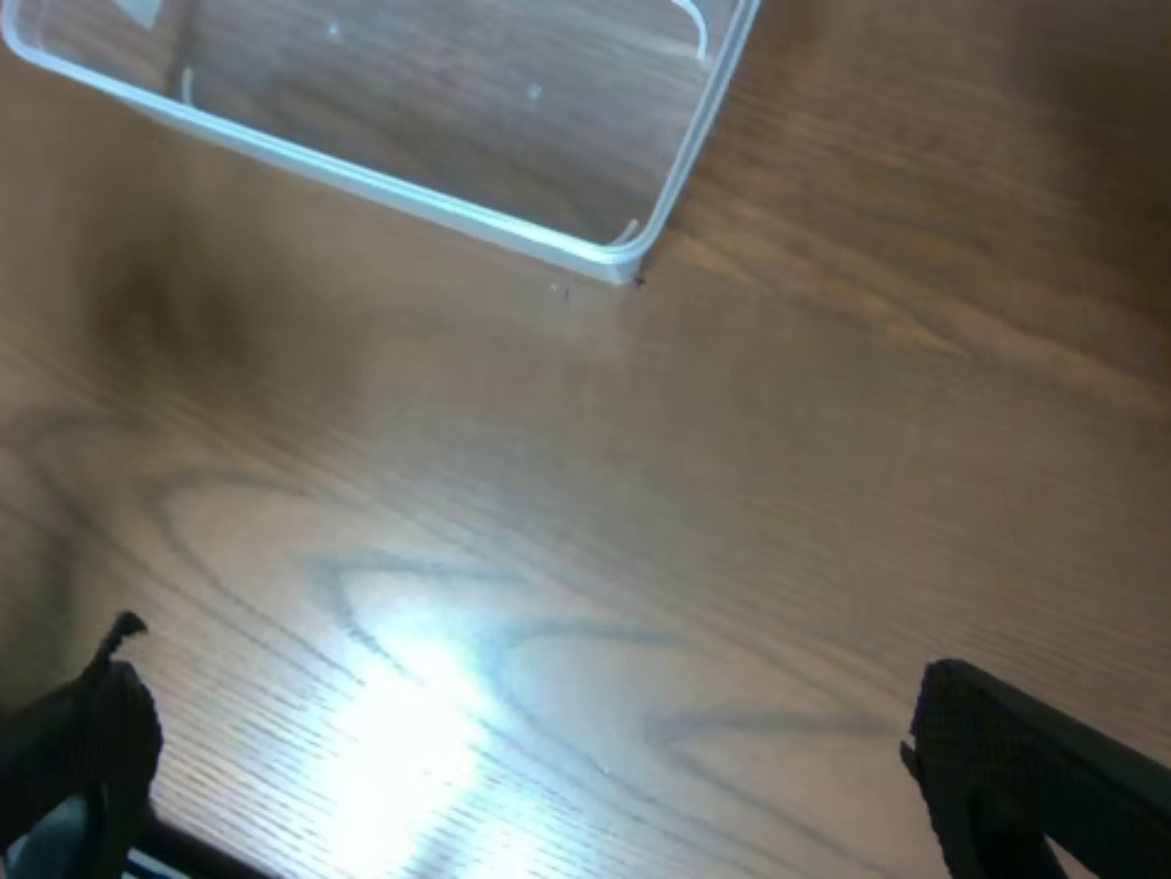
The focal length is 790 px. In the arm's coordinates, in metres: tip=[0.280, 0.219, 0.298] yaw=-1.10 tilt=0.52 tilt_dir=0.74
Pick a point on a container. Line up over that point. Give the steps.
Container: pixel (503, 113)
Spot straight below the gripper: (621, 549)
Gap right in the picture ≈ -0.062 m
Gap up in the picture ≈ 0.229 m
Picture right, in the arm's axes = (cos(yaw), sin(yaw)) = (cos(-1.10), sin(-1.10)) = (0.454, -0.891)
Picture up, in the arm's axes = (-sin(yaw), cos(yaw)) = (0.891, 0.454)
Move = gap right × picture right + gap up × picture up = -0.062 × (0.454, -0.891) + 0.229 × (0.891, 0.454) = (0.176, 0.159) m
Target = tip + move = (0.280, 0.219) + (0.176, 0.159) = (0.456, 0.378) m
Length of the move = √(0.176² + 0.159²) = 0.237 m
Already lined up (within 0.02 m)? 0.237 ≥ 0.02, so no
